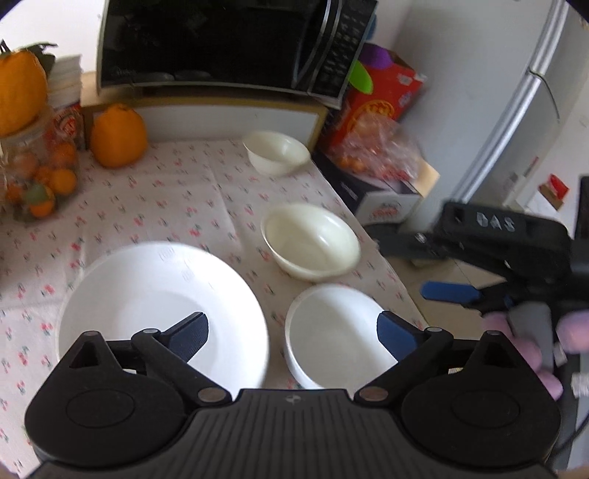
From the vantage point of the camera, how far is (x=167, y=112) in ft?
1.33

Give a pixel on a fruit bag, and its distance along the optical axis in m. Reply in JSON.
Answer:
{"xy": [379, 155], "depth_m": 0.678}

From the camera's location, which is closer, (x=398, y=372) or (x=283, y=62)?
(x=398, y=372)

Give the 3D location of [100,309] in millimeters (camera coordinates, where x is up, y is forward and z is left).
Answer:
(-53, 196, 170)

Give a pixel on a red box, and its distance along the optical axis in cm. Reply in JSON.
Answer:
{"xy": [383, 100], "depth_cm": 65.1}

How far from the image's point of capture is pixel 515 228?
0.353 feet

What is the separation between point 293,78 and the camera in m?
0.42

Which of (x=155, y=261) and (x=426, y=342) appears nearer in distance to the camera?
(x=426, y=342)

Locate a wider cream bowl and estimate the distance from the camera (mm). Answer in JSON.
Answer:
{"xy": [311, 241], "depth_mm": 360}

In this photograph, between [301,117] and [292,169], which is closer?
[292,169]

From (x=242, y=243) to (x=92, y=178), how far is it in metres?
0.25

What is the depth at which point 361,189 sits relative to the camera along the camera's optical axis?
670 millimetres

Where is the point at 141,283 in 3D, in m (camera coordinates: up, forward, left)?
(-0.032, 0.226, 0.141)

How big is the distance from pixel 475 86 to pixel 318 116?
0.48 metres

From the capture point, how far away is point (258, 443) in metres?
0.04

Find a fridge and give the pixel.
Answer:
(534, 92)

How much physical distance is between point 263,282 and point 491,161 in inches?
26.96

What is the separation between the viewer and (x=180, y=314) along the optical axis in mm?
227

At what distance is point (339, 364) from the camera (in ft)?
0.84

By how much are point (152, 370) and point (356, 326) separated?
23.2 cm

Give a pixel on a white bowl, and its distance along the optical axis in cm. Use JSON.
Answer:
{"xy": [331, 339], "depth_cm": 26.8}

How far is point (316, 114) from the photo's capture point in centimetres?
55.4

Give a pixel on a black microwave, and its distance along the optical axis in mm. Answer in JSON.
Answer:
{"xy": [221, 41], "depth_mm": 322}
